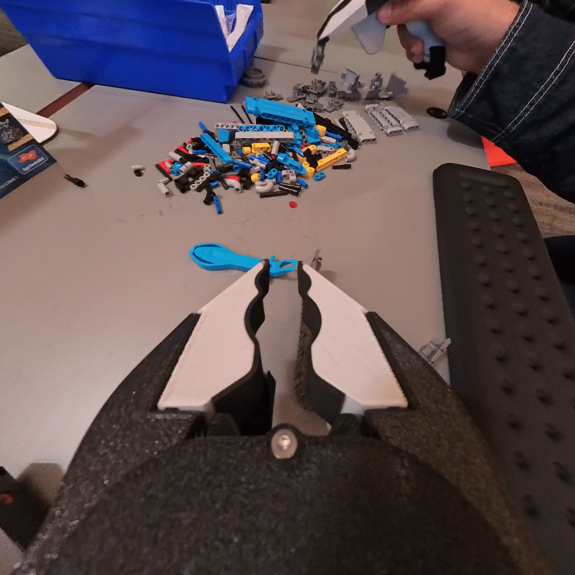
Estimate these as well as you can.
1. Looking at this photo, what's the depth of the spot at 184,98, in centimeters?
I'd say 35.9 centimeters.
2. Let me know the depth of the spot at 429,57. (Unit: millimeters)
About 319 millimeters.
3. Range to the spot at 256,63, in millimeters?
Approximately 433 millimeters.
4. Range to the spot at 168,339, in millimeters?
Its depth is about 82 millimeters.
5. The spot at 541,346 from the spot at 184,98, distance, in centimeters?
Best guess: 50.6 centimeters.
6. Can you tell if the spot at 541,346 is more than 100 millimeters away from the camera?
yes
